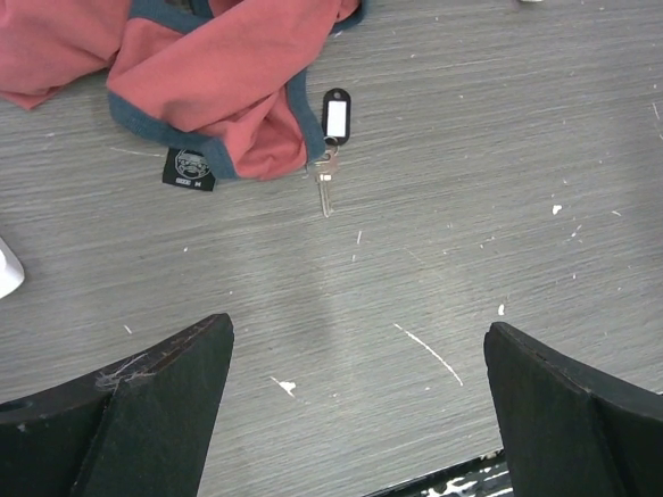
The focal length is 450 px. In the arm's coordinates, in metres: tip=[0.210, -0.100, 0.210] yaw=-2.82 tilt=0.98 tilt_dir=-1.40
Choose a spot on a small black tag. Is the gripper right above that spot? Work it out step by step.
Small black tag: pixel (185, 167)
Spot straight below the gripper: (305, 317)
Gap right in the picture ~ -0.090 m
Gap up in the picture ~ 0.109 m
Picture right, in the arm's axes = (cos(yaw), sin(yaw)) = (cos(-2.82), sin(-2.82)) = (-0.949, -0.316)
Picture up, in the arm's axes = (-sin(yaw), cos(yaw)) = (0.316, -0.949)
Move = gap right * picture right + gap up * picture up = -0.090 * (-0.949, -0.316) + 0.109 * (0.316, -0.949) = (0.120, -0.075) m
Target = tip + move = (0.210, -0.100) + (0.120, -0.075) = (0.330, -0.175) m
Distance to move = sqrt(0.120**2 + (-0.075)**2) = 0.142 m
Lined up (within 0.02 m)? 0.142 >= 0.02, so no
